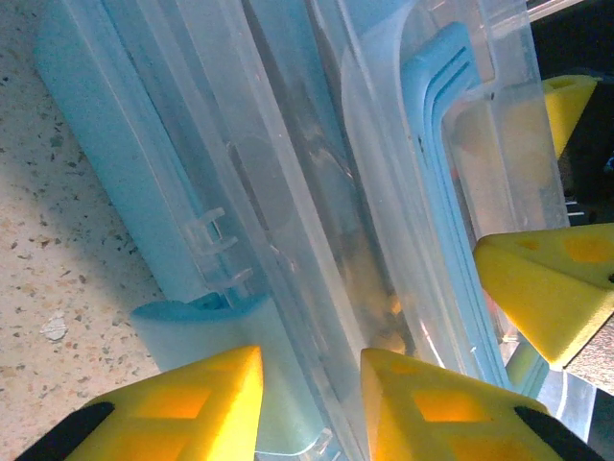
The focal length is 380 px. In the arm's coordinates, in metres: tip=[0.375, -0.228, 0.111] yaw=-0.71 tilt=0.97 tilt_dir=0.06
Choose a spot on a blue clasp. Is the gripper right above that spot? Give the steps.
Blue clasp: pixel (192, 312)
Where the gripper would land: (288, 362)
Gap right in the image ≈ -0.018 m
Gap up in the image ≈ 0.012 m
Image right, in the arm's axes = (cos(yaw), sin(yaw)) = (cos(-0.71), sin(-0.71)) = (0.758, -0.652)
Image up, in the arm's axes = (-sin(yaw), cos(yaw)) = (0.652, 0.758)
Move = gap right × image right + gap up × image up = -0.018 × (0.758, -0.652) + 0.012 × (0.652, 0.758) = (-0.006, 0.021) m
Target = tip + move = (0.375, -0.228) + (-0.006, 0.021) = (0.369, -0.207) m
Length of the move = √((-0.006)² + 0.021²) = 0.022 m
Lined up (within 0.02 m)? 0.022 ≥ 0.02, so no
